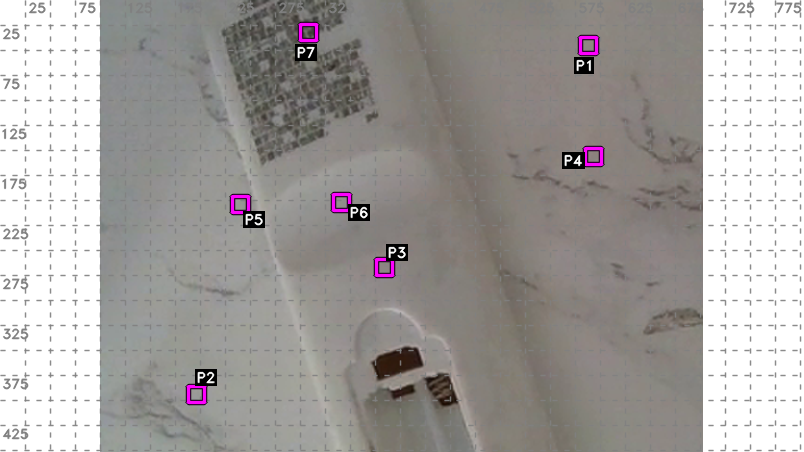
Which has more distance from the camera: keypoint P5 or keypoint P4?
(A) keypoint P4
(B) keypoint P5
(B)
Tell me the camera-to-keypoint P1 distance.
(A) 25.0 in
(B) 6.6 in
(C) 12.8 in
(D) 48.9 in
(B)
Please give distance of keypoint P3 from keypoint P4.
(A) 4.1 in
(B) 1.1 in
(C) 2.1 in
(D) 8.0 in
(C)
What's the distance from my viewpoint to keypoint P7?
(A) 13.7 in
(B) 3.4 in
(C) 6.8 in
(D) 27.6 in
(C)
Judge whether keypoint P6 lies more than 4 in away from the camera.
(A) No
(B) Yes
(B)
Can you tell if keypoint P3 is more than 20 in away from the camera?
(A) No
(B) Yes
(A)
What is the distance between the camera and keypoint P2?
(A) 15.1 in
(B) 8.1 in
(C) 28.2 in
(B)
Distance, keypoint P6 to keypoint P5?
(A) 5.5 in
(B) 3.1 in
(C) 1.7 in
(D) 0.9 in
(C)
